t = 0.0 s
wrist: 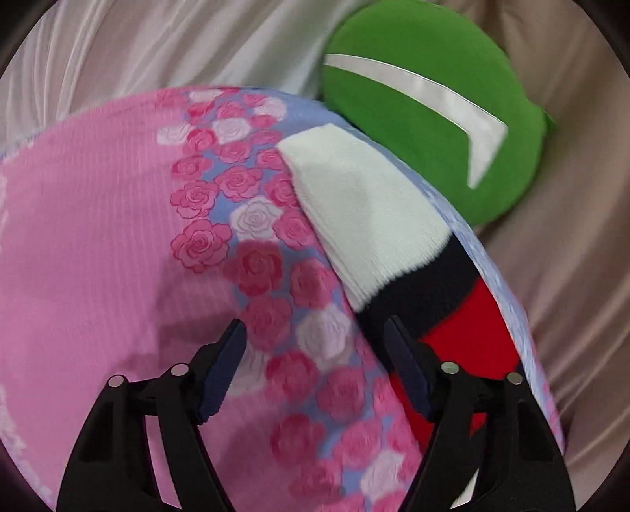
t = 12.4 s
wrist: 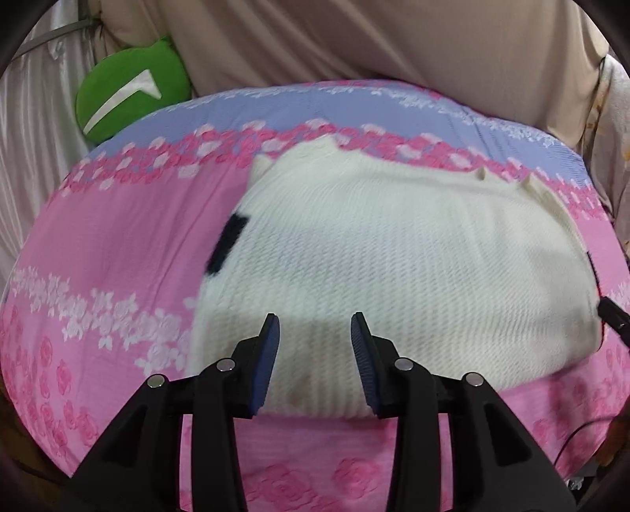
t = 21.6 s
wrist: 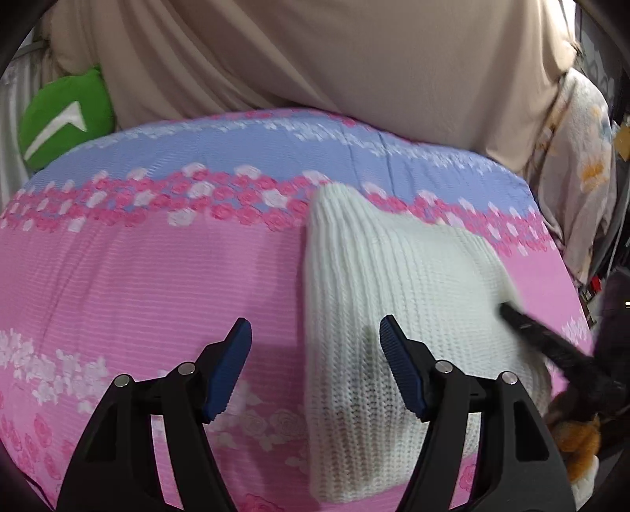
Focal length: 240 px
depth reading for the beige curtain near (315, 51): 34 centimetres
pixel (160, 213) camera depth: 26 centimetres
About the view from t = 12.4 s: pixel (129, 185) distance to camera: 28 centimetres
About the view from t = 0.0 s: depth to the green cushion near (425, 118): 21 centimetres
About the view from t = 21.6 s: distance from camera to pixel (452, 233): 24 centimetres
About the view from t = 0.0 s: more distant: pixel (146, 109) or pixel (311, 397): pixel (146, 109)
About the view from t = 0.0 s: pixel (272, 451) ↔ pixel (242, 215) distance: 14 centimetres
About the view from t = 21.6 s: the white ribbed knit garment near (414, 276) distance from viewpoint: 18 centimetres
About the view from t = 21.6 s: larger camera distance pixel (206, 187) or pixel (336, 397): pixel (206, 187)
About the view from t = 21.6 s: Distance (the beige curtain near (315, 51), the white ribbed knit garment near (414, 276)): 45 centimetres
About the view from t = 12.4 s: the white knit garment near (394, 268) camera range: 16 centimetres
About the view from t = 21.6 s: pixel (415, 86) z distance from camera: 39 centimetres
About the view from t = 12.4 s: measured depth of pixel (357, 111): 36 centimetres
